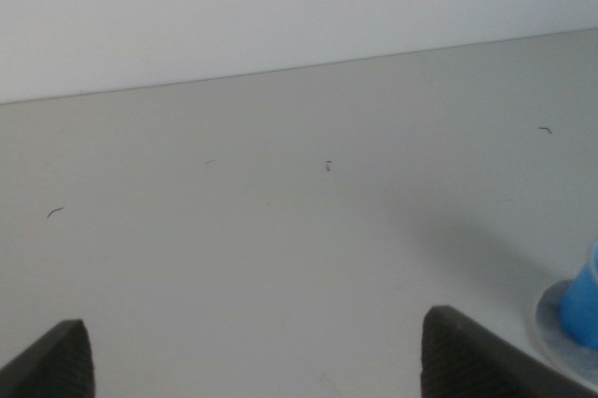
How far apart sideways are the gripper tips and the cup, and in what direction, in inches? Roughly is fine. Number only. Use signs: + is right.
9
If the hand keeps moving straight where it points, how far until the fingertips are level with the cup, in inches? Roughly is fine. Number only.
8
